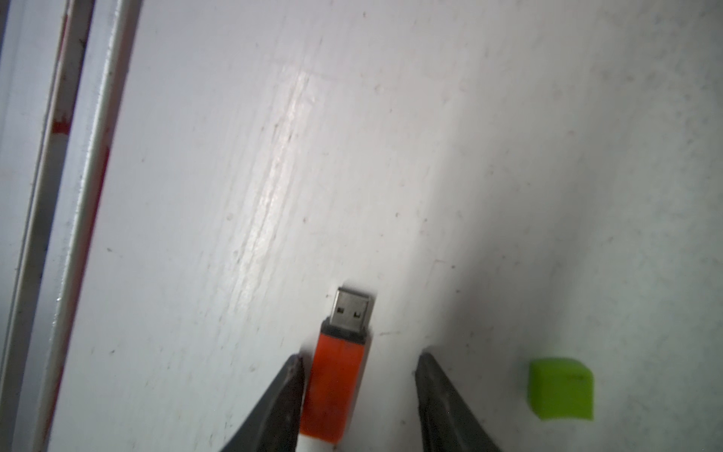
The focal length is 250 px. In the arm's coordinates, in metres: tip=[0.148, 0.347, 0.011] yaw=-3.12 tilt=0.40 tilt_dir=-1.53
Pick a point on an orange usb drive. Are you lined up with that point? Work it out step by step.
Orange usb drive: at (336, 384)
Spot straight below the gripper: (360, 368)
Gap right in the picture ≈ -0.009 m
Gap up in the picture ≈ -0.003 m
Picture right, in the arm's axes = (cos(yaw), sin(yaw)) = (cos(-3.12), sin(-3.12)) = (-1.000, -0.022)
Picture up, in the arm's axes = (-sin(yaw), cos(yaw)) = (0.022, -1.000)
Move = gap right · picture right + gap up · picture up = -0.009 · (-1.000, -0.022) + (-0.003) · (0.022, -1.000) = (0.009, 0.003) m
Target = tip + move = (0.148, 0.347) + (0.009, 0.003) = (0.157, 0.350) m
Distance to move = √(0.009² + 0.003²) = 0.009 m
Lined up (within 0.02 m)? 0.009 < 0.02, so yes
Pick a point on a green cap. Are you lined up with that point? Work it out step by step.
Green cap: at (560, 388)
Spot straight below the gripper: (360, 368)
Gap right in the picture ≈ 0.069 m
Gap up in the picture ≈ -0.001 m
Picture right, in the arm's axes = (cos(yaw), sin(yaw)) = (cos(-3.12), sin(-3.12)) = (-1.000, -0.022)
Picture up, in the arm's axes = (-sin(yaw), cos(yaw)) = (0.022, -1.000)
Move = gap right · picture right + gap up · picture up = 0.069 · (-1.000, -0.022) + (-0.001) · (0.022, -1.000) = (-0.069, -0.001) m
Target = tip + move = (0.148, 0.347) + (-0.069, -0.001) = (0.079, 0.346) m
Distance to move = √((-0.069)² + (-0.001)²) = 0.069 m
Lined up (within 0.02 m)? 0.069 ≥ 0.02, so no
